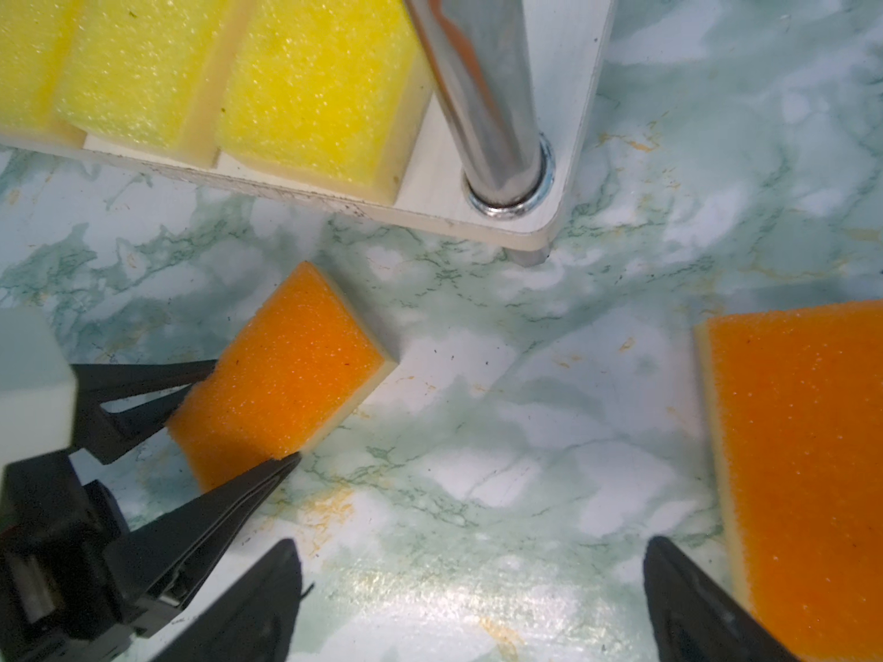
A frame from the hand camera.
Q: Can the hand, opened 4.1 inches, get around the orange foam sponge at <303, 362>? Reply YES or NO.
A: YES.
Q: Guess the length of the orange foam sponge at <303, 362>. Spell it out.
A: Five inches.
